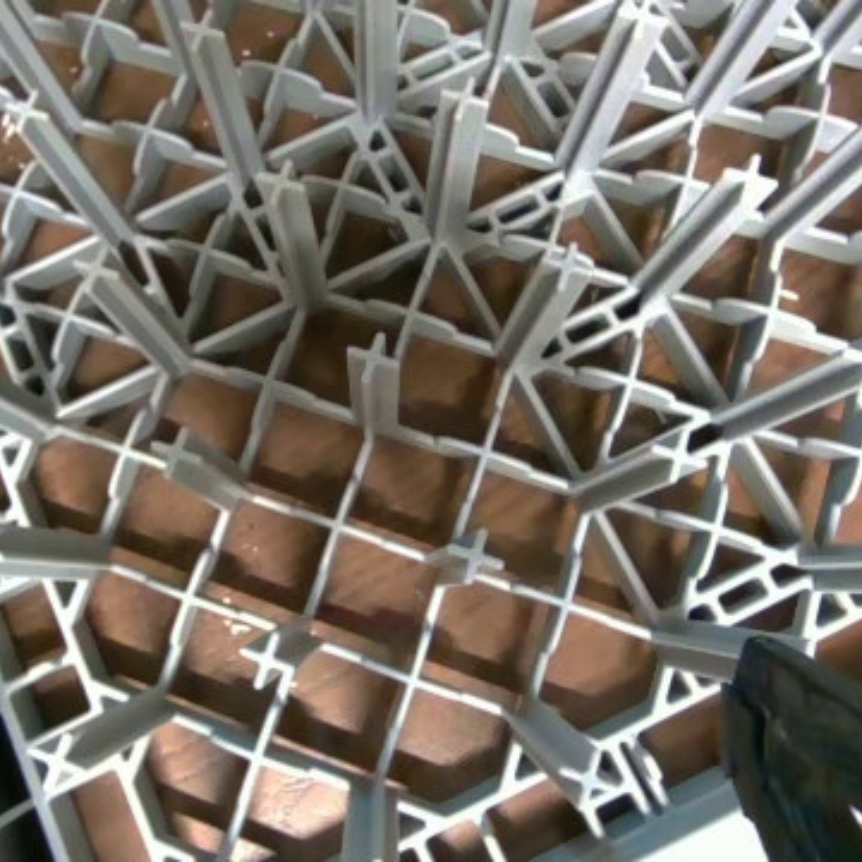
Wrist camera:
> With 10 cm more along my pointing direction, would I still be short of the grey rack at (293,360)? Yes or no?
Yes
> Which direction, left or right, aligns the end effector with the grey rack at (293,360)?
Left
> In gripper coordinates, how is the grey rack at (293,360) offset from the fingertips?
1.5 cm left, then 2.4 cm down, then 19.6 cm forward
